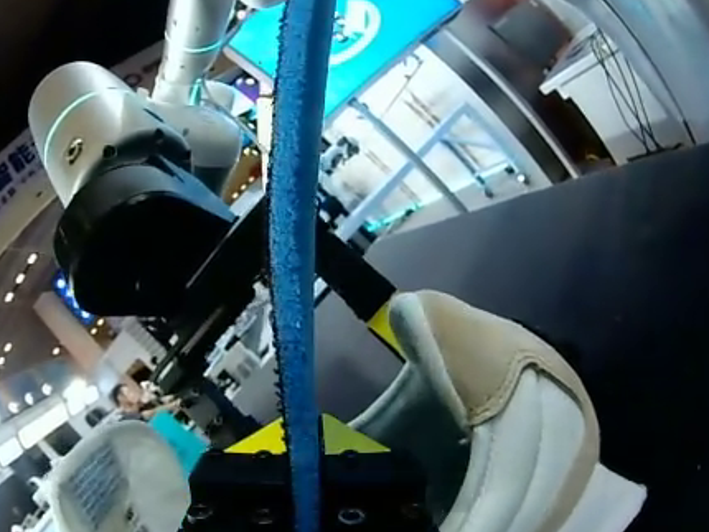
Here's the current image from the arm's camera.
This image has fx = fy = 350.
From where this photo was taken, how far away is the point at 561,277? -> 0.240 metres
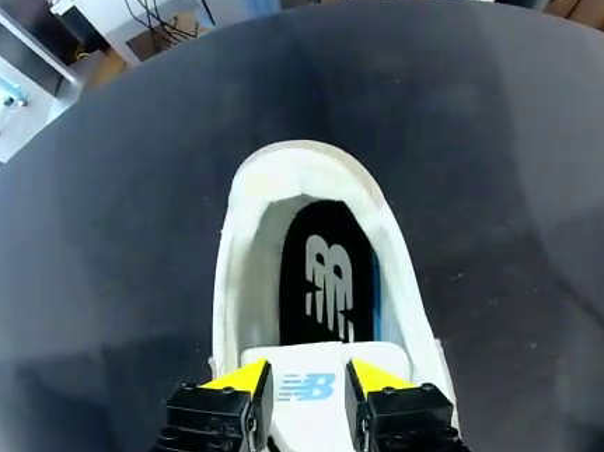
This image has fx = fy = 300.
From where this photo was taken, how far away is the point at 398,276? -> 0.113 metres
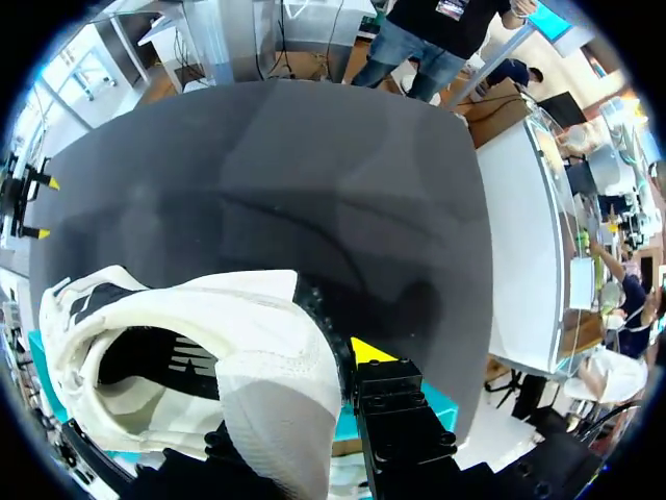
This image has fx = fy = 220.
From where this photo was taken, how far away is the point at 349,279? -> 0.373 metres
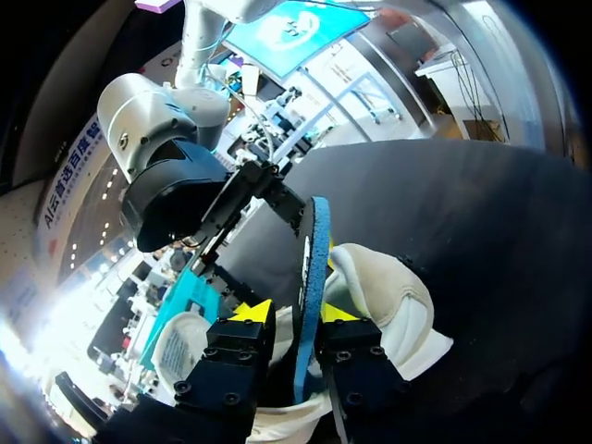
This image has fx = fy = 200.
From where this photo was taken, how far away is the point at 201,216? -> 0.151 metres
